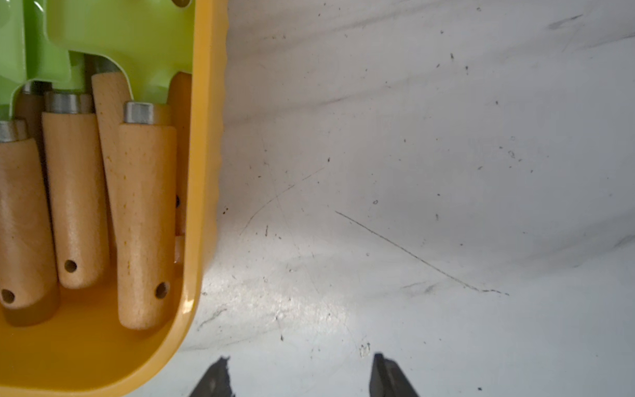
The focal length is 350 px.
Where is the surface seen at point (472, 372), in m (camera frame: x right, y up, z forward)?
(0.082, -0.086, 0.194)

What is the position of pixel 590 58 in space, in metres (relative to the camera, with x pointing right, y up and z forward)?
(0.134, 0.065, 0.174)

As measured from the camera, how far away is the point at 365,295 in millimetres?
188

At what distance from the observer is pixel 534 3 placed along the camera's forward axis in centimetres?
17.0

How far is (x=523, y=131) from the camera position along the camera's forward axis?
0.18 metres

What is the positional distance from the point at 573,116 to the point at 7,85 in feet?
0.84

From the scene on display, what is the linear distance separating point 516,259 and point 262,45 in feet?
0.54

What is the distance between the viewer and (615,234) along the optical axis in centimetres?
18.5

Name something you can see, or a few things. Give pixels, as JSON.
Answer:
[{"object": "box", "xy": [206, 140]}]

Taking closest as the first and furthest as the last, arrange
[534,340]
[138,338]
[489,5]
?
1. [138,338]
2. [489,5]
3. [534,340]

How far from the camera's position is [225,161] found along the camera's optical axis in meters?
0.18

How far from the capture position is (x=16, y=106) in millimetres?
138

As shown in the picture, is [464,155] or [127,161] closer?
[127,161]

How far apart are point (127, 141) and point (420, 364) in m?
0.18

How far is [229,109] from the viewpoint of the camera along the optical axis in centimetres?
17.6

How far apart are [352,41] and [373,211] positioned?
0.08 m

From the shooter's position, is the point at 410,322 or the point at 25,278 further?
the point at 410,322

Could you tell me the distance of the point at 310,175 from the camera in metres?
0.18
